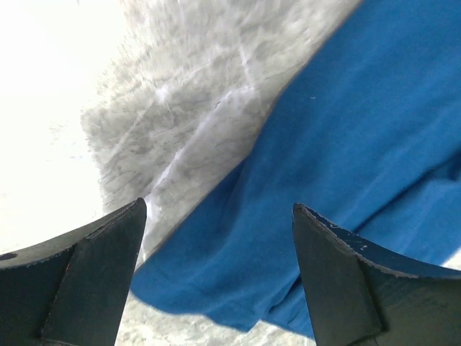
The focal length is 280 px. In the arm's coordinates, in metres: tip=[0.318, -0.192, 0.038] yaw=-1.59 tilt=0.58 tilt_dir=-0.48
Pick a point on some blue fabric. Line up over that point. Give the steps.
Blue fabric: pixel (359, 140)
Going straight down, the gripper lands at: (208, 189)
Error right in the picture ≈ 0.092 m
Error up in the picture ≈ 0.028 m
Picture right, in the arm's axes = (cos(yaw), sin(yaw)) = (cos(-1.59), sin(-1.59)) = (-0.019, -1.000)
Picture up, in the arm's axes = (-sin(yaw), cos(yaw)) = (1.000, -0.019)
Move = error right × picture right + error up × picture up = 0.092 × (-0.019, -1.000) + 0.028 × (1.000, -0.019) = (0.026, -0.093) m
New position = tip + move = (0.318, -0.192) + (0.026, -0.093) = (0.344, -0.285) m
Length of the move = √(0.026² + (-0.093)²) = 0.097 m
Lined up before moving (within 0.02 m)? 0.097 ≥ 0.02, so no
